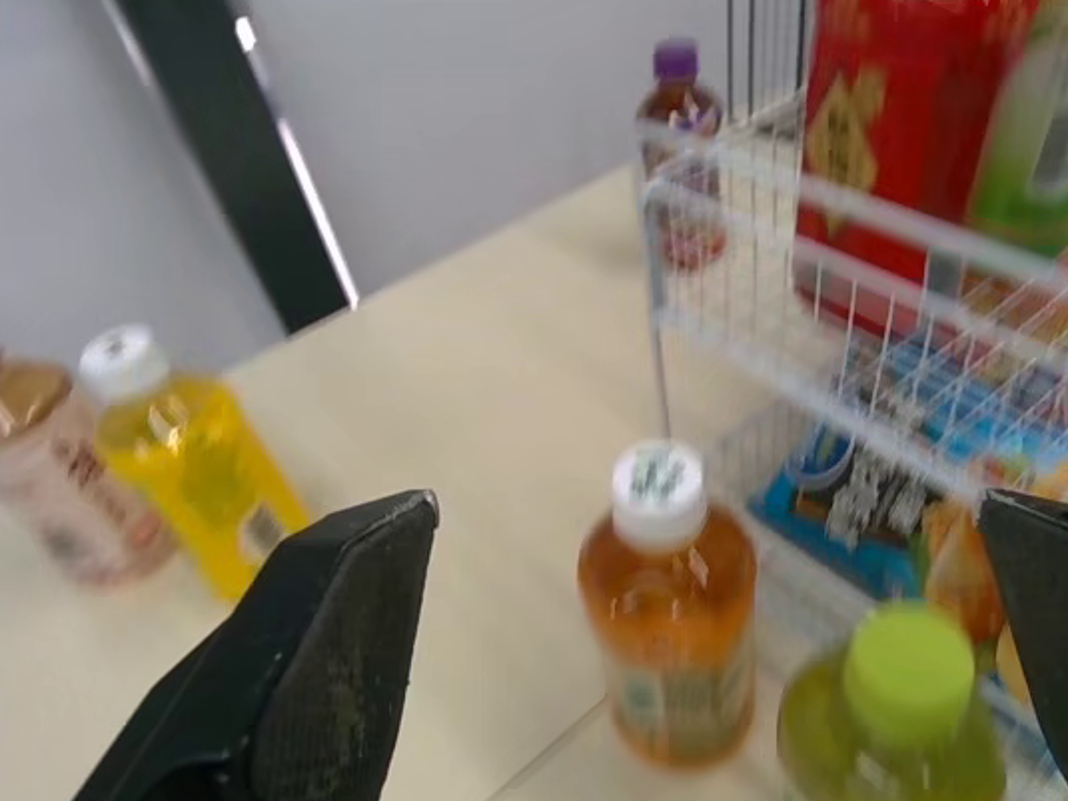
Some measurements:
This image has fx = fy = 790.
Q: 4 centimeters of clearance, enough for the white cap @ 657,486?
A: Yes.
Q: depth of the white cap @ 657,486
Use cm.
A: 24.3 centimeters.
